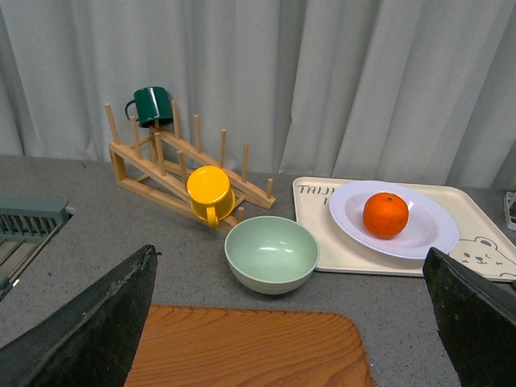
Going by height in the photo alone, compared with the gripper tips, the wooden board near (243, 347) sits lower.
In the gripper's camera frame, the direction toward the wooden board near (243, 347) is down.
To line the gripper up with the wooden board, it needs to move 3 centimetres left.
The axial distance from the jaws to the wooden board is 16 centimetres.
